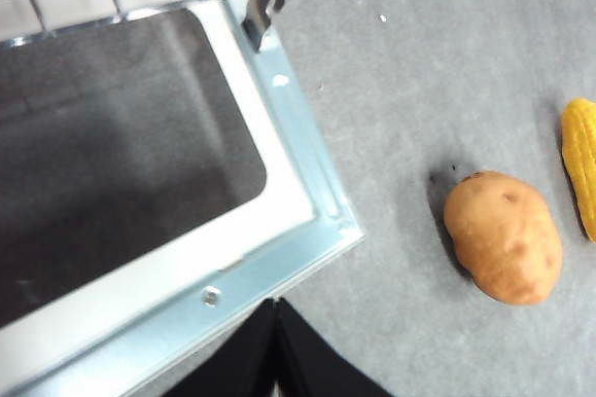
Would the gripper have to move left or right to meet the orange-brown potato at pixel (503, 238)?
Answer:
right
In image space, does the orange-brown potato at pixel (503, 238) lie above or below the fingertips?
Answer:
above
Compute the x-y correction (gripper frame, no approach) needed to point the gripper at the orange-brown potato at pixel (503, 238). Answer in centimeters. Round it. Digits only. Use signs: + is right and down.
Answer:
(14, 4)
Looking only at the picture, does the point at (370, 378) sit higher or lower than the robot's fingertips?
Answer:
lower
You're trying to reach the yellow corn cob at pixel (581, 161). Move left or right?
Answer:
right
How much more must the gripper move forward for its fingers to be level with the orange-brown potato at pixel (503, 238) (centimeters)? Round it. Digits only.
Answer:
16
